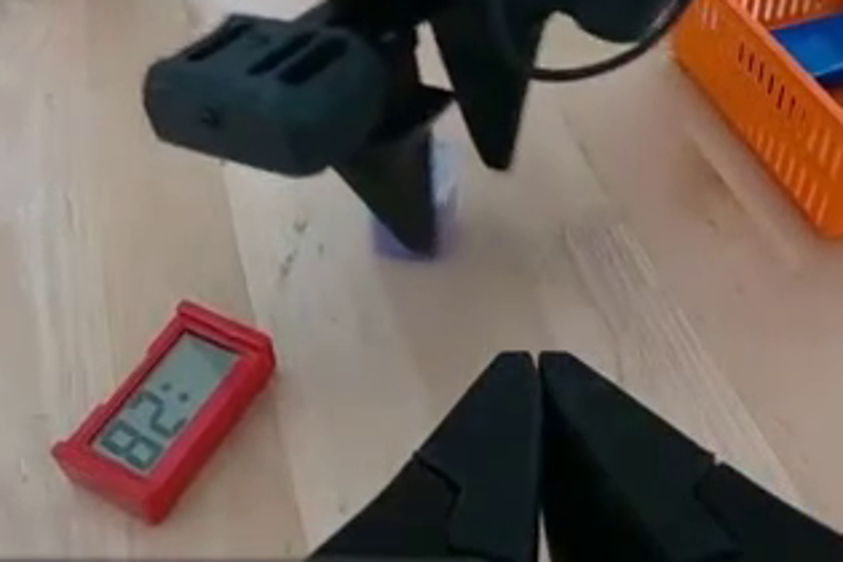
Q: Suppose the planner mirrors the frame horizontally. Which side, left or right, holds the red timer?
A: Right
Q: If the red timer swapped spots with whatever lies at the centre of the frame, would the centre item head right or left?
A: Left
